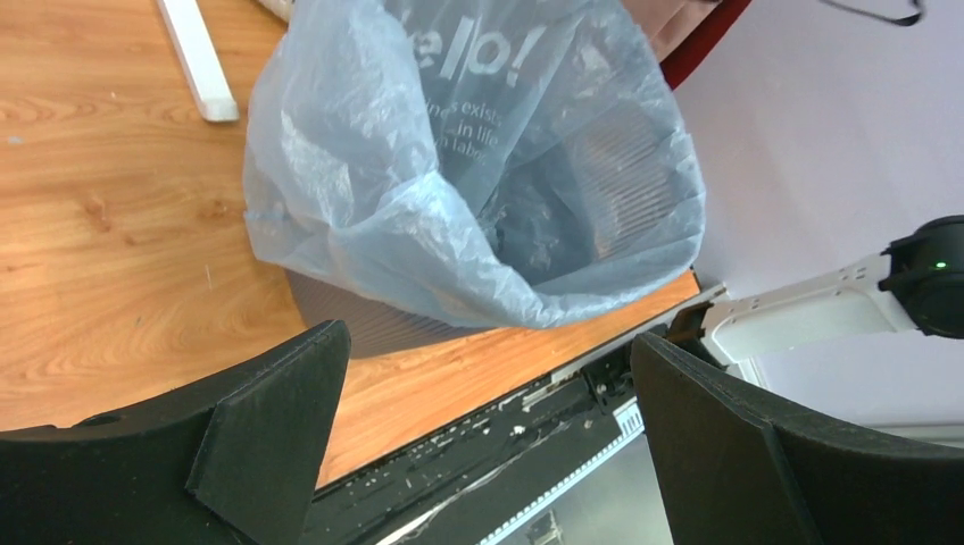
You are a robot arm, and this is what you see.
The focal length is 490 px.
Relative to my fingers, the trash bag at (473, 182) is on my left.
The trash bag lies at roughly 46.0 centimetres from the camera.
